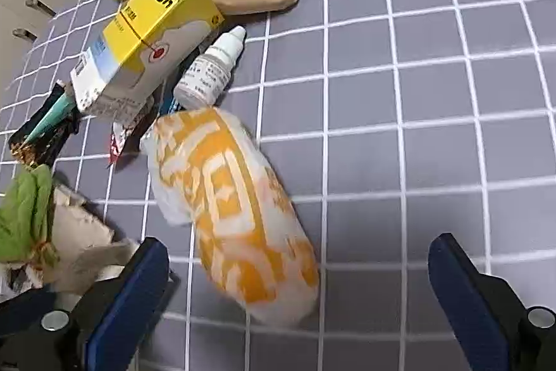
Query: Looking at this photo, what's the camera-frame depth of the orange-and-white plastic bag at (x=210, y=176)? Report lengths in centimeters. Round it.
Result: approx. 17 centimeters
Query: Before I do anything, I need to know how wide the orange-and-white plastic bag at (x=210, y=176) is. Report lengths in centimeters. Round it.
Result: approx. 4 centimeters
